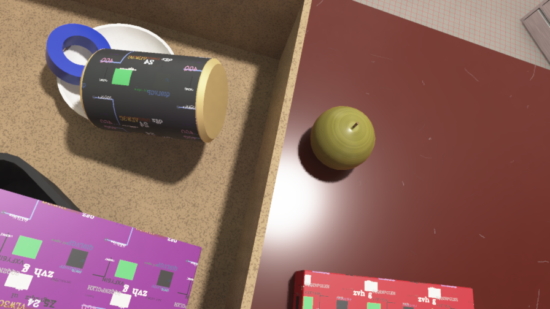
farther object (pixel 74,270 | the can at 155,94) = the can at 155,94
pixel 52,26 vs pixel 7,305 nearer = pixel 7,305
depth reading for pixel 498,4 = 179.1 centimeters
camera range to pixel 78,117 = 40.3 centimeters
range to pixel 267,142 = 37.2 centimeters
